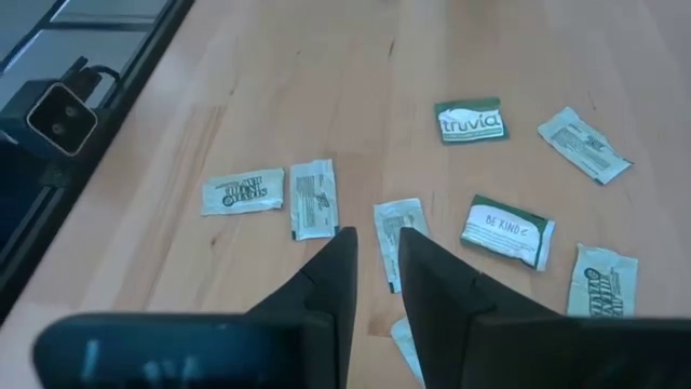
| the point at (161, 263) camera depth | 24 centimetres |
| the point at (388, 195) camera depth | 25 centimetres |
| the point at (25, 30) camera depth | 177 centimetres |
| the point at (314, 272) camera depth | 7 centimetres |
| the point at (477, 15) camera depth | 35 centimetres |
